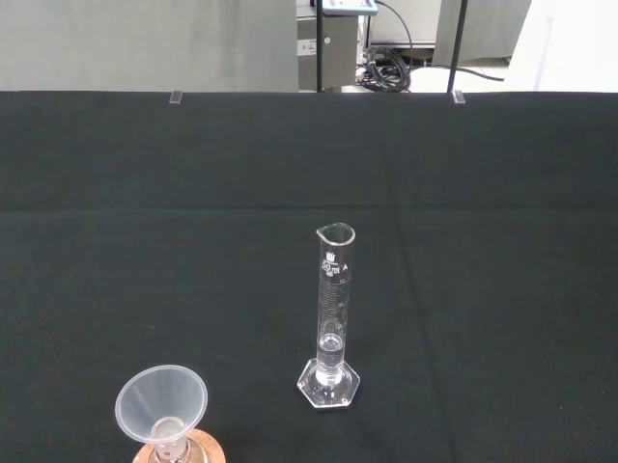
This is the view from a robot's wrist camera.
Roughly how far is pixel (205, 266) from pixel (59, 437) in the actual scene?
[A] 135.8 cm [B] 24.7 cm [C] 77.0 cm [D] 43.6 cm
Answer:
[B]
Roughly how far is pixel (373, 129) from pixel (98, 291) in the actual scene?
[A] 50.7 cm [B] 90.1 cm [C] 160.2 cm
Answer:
[A]
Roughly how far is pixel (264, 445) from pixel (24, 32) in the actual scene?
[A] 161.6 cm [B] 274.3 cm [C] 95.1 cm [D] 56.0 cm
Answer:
[A]
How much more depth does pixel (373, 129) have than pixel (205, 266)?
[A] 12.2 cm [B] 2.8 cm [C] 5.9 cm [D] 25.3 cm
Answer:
[D]
